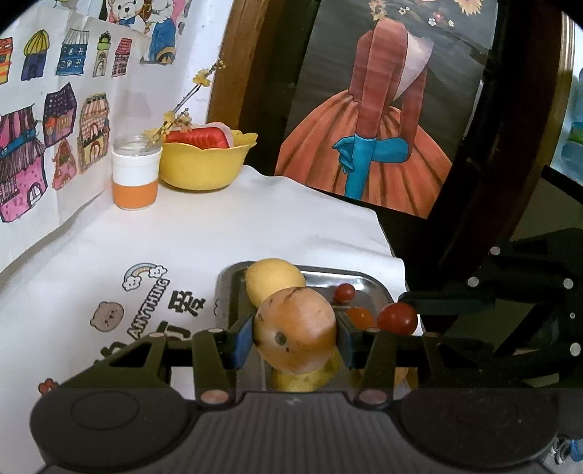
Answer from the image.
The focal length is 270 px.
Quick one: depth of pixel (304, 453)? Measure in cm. 4.0 cm
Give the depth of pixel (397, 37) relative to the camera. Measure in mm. 588 mm
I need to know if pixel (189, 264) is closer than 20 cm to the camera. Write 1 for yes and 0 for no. 0
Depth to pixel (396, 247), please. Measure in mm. 1023 mm
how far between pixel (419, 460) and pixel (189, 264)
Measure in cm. 31.7 cm
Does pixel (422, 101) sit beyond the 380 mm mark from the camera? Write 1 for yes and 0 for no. 1
